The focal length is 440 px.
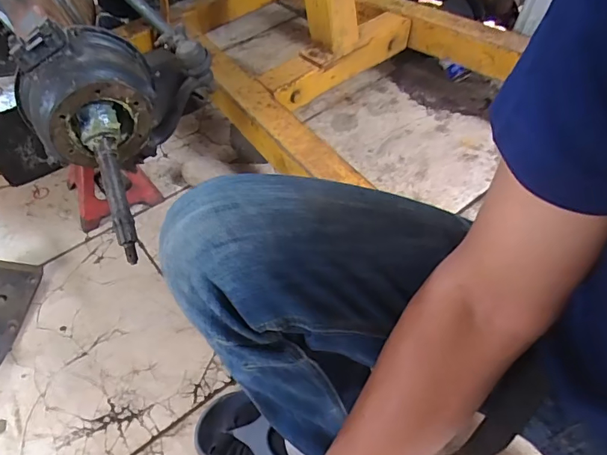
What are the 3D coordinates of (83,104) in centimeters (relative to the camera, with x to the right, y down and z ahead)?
(-29.2, -16.3, 54.8)

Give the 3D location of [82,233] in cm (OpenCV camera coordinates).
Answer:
(-44.4, 1.3, 83.9)

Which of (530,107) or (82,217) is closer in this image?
(530,107)

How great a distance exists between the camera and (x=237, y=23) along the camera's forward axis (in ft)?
4.039

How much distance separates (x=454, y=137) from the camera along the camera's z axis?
3.376 ft

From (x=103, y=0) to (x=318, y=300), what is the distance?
1.175 meters

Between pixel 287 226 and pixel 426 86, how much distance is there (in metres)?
0.952

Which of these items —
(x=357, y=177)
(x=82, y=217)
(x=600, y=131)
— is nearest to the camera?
(x=600, y=131)

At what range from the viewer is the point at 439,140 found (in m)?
1.023

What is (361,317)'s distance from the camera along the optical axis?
34.5 centimetres

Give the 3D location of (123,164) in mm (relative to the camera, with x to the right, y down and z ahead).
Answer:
(-286, -99, 669)

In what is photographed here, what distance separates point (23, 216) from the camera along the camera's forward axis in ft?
2.791

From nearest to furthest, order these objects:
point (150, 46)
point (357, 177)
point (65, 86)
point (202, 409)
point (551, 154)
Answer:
point (551, 154) < point (65, 86) < point (202, 409) < point (357, 177) < point (150, 46)

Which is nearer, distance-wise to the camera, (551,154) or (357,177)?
(551,154)

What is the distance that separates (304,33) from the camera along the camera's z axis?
1.267 meters

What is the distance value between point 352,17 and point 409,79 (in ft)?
1.017

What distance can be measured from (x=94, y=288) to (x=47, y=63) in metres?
0.413

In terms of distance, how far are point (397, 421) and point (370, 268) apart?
4.22 inches

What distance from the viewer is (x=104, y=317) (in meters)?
0.733

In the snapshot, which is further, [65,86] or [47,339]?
[47,339]

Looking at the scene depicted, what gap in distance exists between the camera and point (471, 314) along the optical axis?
31.3cm

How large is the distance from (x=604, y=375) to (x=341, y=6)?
2.491ft

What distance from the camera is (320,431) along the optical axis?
0.486 metres
